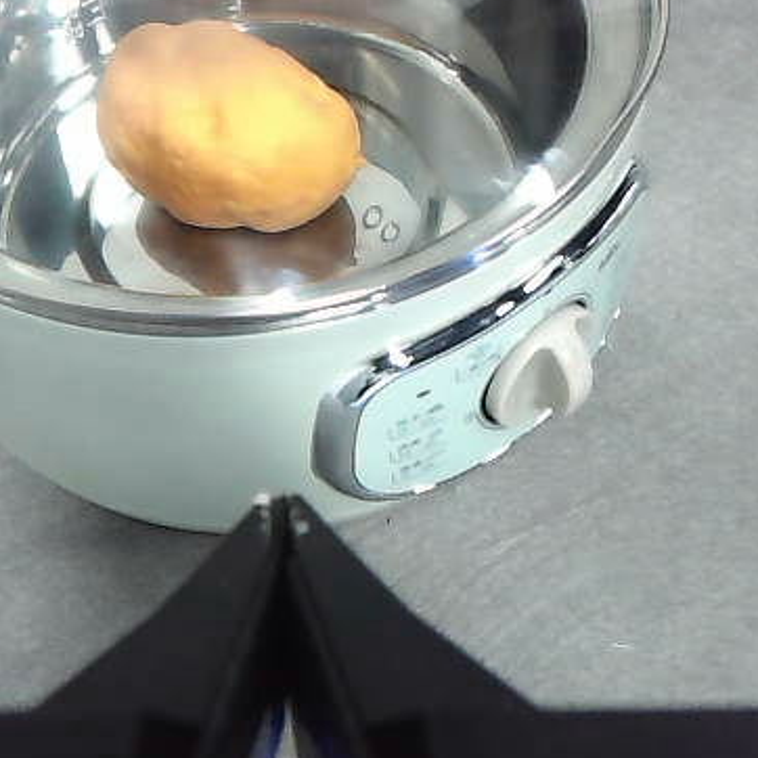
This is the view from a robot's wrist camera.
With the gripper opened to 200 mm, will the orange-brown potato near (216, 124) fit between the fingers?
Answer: Yes
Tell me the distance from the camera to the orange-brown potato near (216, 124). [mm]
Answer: The depth is 307 mm.
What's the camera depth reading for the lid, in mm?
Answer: It's 317 mm away.
